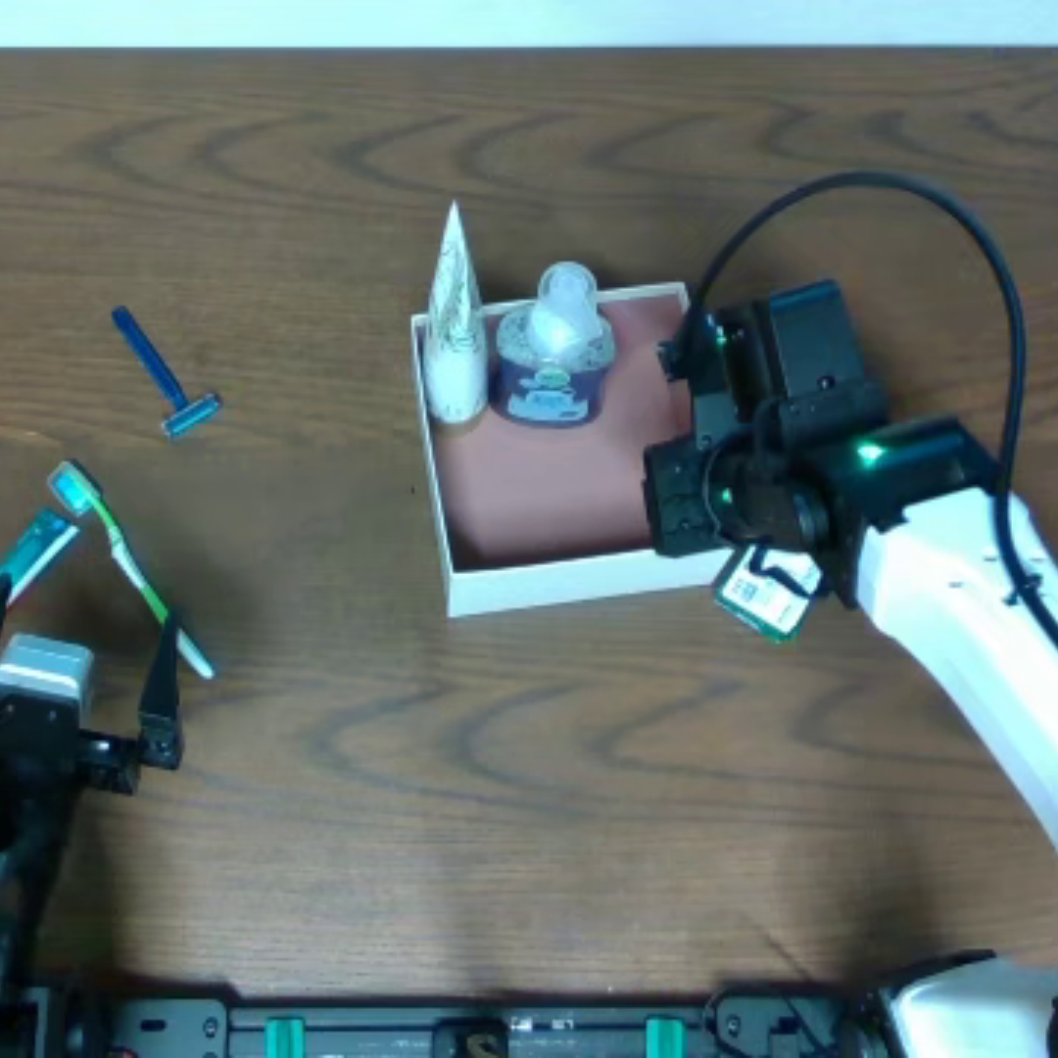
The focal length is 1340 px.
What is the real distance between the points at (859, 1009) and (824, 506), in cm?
31.4
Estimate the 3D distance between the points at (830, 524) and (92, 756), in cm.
37.9
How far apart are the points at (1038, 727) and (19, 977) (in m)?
0.513
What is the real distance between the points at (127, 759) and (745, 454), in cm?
35.7
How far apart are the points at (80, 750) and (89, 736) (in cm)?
5.0
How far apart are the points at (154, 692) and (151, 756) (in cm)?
4.8
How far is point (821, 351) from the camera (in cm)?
62.5
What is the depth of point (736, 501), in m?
0.698
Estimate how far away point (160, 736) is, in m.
0.717
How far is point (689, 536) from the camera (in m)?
0.747
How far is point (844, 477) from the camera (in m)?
0.569
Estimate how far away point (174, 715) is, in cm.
70.2
